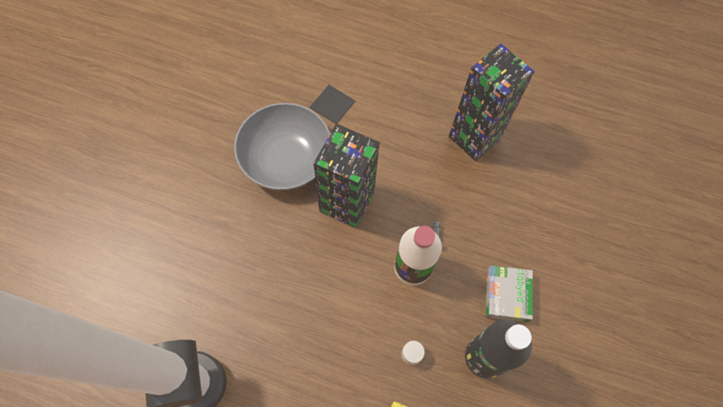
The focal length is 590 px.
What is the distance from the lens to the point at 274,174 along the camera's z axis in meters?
1.043

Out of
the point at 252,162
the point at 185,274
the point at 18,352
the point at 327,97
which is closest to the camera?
the point at 18,352

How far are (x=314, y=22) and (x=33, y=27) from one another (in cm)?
55.4

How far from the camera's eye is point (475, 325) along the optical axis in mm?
953

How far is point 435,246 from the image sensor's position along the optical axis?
0.862m

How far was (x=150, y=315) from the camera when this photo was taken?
3.112 ft

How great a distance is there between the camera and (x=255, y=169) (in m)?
1.034

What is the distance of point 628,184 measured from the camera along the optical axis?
1.055 meters

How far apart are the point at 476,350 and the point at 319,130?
466mm

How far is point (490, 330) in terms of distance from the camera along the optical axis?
805mm

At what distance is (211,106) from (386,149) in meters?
0.337

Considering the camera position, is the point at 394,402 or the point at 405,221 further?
the point at 405,221

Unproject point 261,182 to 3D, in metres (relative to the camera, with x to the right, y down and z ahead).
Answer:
(-0.173, -0.035, 1.010)

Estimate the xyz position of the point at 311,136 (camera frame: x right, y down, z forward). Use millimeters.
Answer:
(-90, -121, 1062)

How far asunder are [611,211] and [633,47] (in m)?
0.367

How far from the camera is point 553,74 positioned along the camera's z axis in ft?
3.742

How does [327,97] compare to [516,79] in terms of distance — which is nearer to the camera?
[516,79]
